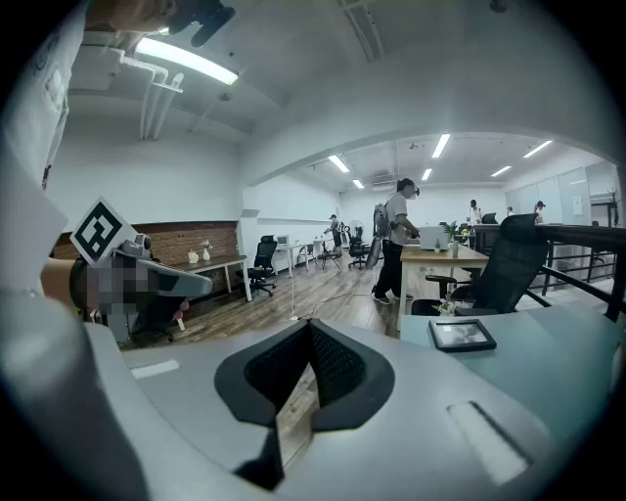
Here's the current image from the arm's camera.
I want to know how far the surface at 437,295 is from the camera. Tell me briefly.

I'd estimate 171cm.

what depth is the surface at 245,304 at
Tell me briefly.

Its depth is about 210cm.

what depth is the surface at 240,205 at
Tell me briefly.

The camera is 275cm from the surface at 240,205.

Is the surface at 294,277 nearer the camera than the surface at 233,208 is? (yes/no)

No.

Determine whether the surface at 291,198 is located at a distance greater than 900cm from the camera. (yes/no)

No.

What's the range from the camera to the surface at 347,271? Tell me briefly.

I'd say 348cm.

